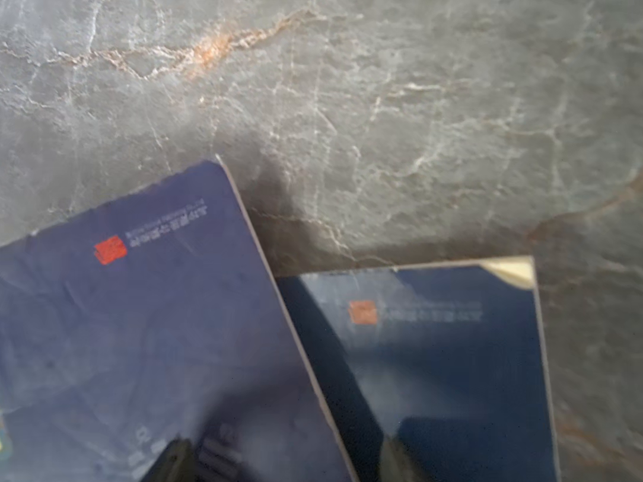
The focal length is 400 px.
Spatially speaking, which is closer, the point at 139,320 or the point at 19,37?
the point at 139,320

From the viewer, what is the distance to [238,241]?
0.103m

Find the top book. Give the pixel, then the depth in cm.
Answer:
(79, 353), 9.5 cm

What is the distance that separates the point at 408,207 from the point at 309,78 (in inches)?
1.88

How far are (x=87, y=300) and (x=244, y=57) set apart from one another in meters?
0.085

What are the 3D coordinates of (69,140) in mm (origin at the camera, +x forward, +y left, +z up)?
(158, 106, 40)

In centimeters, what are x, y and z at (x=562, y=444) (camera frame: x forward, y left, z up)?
(9.6, -5.3, -4.3)

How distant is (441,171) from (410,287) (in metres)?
0.031

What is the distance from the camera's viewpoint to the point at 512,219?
0.101m

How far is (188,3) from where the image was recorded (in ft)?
0.452

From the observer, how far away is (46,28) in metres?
0.166

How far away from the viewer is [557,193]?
98mm

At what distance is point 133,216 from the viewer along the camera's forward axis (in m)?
0.103

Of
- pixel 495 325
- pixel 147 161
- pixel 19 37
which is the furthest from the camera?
pixel 19 37

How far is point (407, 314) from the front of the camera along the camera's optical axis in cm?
9.5

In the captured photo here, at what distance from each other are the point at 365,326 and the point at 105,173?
0.117 m

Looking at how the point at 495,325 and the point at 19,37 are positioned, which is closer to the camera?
the point at 495,325

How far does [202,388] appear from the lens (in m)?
0.095
